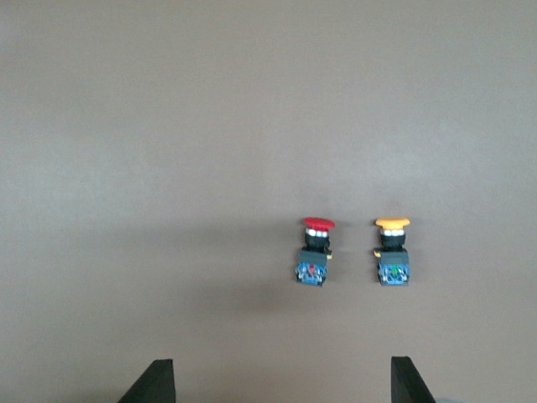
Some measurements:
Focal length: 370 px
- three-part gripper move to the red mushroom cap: 2.9 cm to the right, 3.5 cm up and 27.1 cm forward
